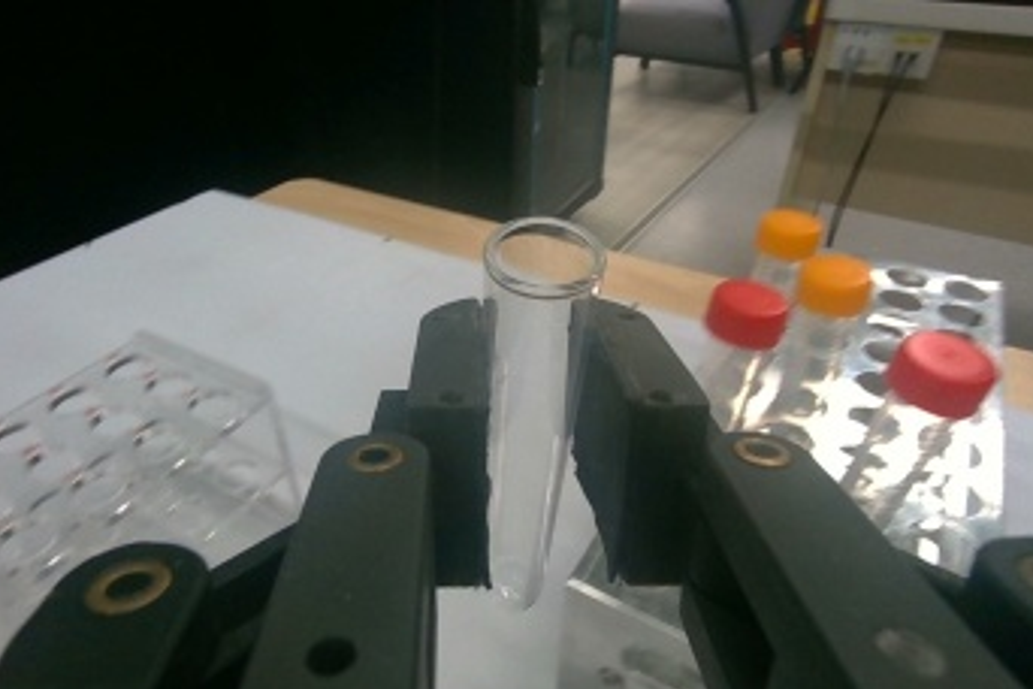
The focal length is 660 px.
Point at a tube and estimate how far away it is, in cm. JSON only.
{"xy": [530, 442], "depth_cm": 9.3}
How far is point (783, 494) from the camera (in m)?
0.06
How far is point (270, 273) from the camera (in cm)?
46.6
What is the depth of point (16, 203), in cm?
84.7
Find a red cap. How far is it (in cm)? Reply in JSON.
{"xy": [747, 309], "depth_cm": 17.3}
